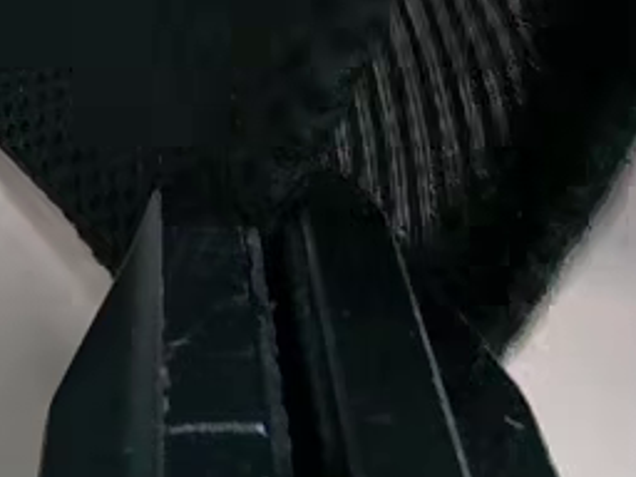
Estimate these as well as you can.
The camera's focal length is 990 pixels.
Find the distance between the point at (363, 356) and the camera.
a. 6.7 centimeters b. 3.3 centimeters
a

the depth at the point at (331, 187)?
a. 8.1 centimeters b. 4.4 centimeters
a

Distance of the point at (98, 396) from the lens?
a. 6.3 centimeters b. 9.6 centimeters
a

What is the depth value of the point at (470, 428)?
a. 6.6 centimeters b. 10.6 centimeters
a

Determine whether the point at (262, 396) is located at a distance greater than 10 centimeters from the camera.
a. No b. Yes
a

